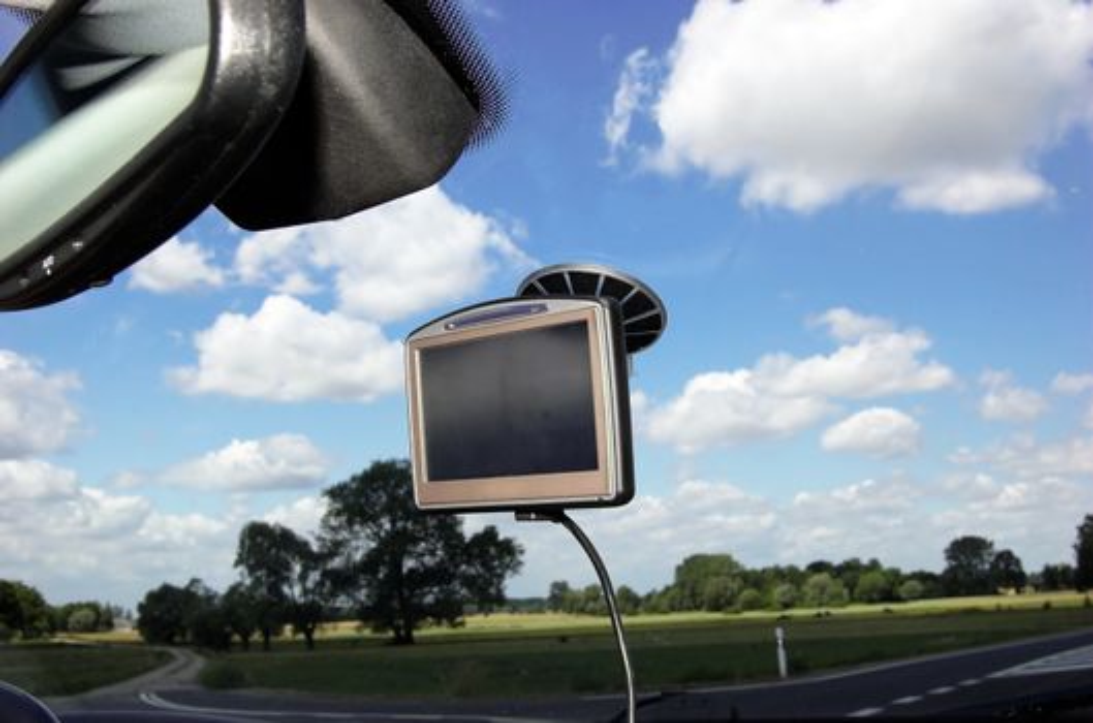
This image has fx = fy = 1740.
**Question:** Set the gripper width for the blank black screen at (509, 405): how wide is it? Answer in mm. A rough figure will do. Spell it out.
**Answer:** eighty-two millimetres

**Question:** How far off is the blank black screen at (509, 405) from whoever took this picture? Answer in mm. A rough figure will do. Spell it out.
**Answer:** eight hundred twenty-five millimetres

**Question:** The gps navigation device at (521, 407) — how wide is it in reality? Answer in mm. A rough figure will do. Spell it out.
**Answer:** one hundred five millimetres

